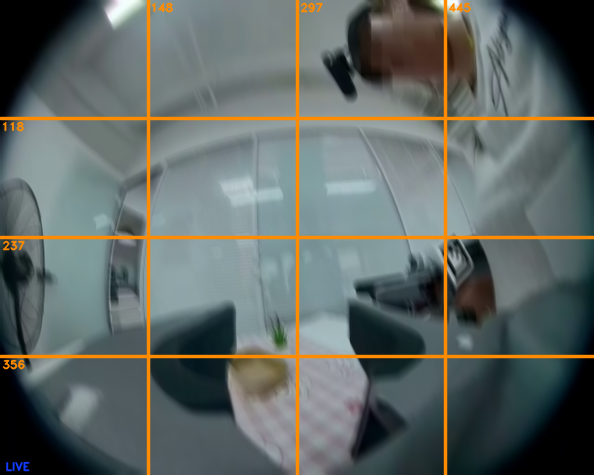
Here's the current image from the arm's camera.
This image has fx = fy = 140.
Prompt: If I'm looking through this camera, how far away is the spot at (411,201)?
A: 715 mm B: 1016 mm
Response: B: 1016 mm

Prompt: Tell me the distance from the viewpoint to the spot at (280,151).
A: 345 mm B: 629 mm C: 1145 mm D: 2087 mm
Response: C: 1145 mm

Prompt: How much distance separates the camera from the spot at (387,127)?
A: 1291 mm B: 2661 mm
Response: A: 1291 mm

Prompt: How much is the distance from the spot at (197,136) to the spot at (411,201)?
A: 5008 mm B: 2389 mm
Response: B: 2389 mm

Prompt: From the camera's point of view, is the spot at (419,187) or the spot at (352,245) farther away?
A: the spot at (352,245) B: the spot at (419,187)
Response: B: the spot at (419,187)

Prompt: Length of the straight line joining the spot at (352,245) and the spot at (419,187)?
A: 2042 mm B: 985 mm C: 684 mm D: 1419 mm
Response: B: 985 mm

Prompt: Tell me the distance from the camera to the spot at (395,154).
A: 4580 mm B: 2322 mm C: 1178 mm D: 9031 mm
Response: C: 1178 mm

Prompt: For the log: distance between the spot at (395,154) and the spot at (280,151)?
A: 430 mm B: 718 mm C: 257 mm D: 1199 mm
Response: D: 1199 mm

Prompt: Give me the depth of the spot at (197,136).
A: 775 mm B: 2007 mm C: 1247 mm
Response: C: 1247 mm

